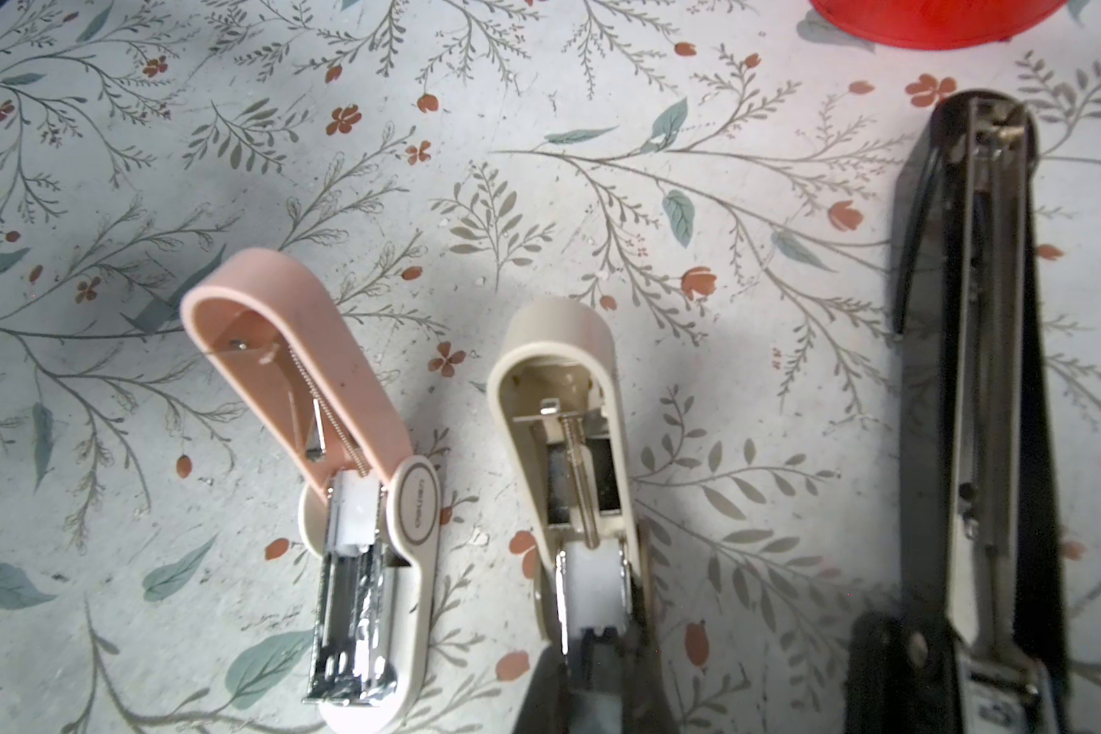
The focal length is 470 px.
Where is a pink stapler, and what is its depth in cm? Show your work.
Position in the image: (332, 393)
Edge pixels: (261, 249), (408, 704)
Size in pixels = √((408 − 261)² + (704 − 249)²) = 478 px
Actual size ≈ 10.6 cm
Depth = focal length × actual size / size in pixels = 470 × 10.6 / 478 = 10.4 cm
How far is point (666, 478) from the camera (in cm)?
13.7
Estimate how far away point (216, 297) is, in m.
0.089
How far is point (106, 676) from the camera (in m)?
0.141
